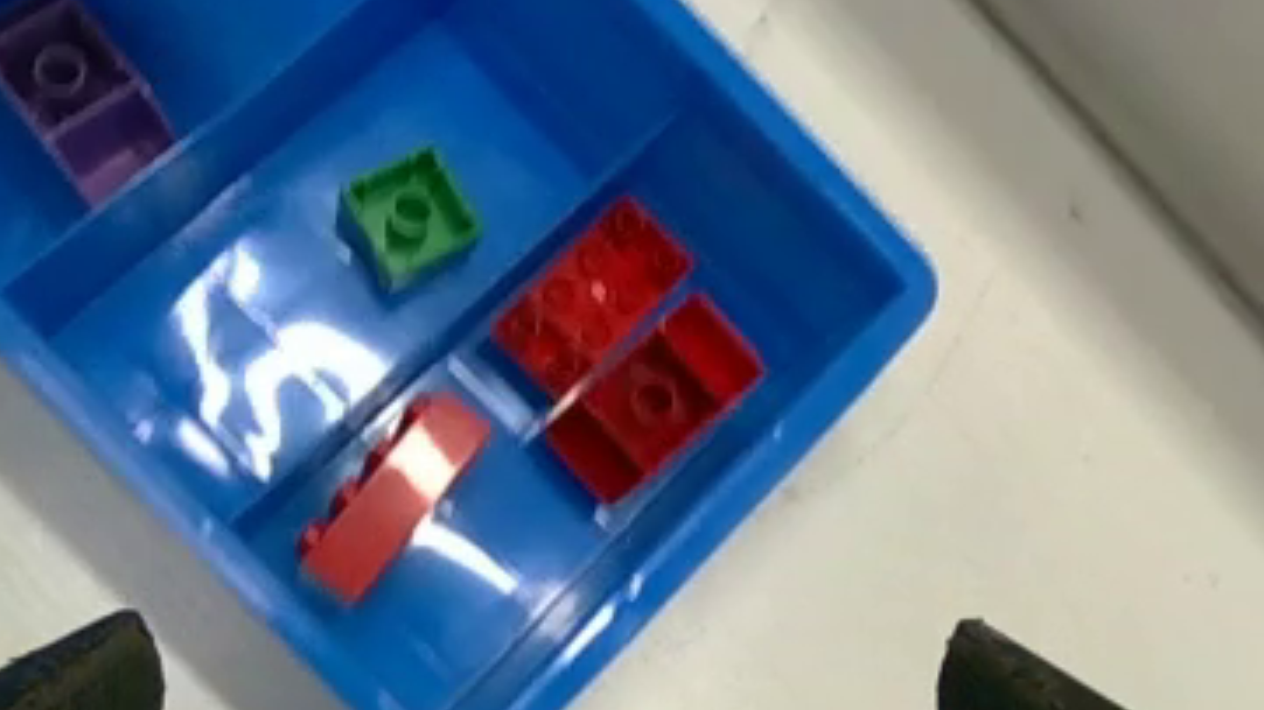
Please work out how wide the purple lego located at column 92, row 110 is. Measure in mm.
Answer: 31 mm, roughly.
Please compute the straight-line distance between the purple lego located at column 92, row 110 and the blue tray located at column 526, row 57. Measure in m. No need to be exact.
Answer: Roughly 0.13 m in a straight line.
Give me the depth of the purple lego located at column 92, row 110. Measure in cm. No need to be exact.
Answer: The purple lego located at column 92, row 110 sits about 37 cm away.
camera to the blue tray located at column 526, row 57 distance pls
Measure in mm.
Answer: 433 mm.
